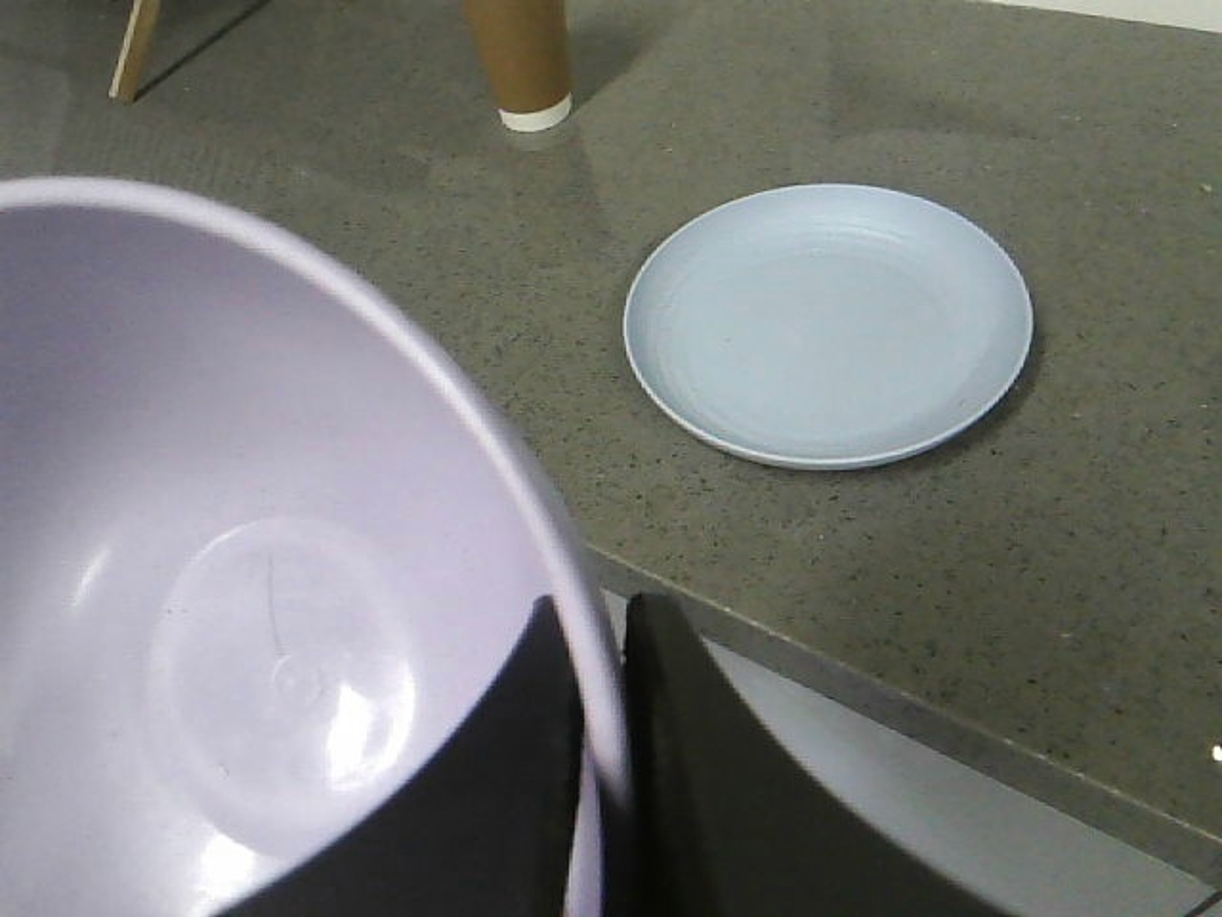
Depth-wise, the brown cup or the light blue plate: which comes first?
the light blue plate
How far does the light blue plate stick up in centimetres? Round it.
3cm
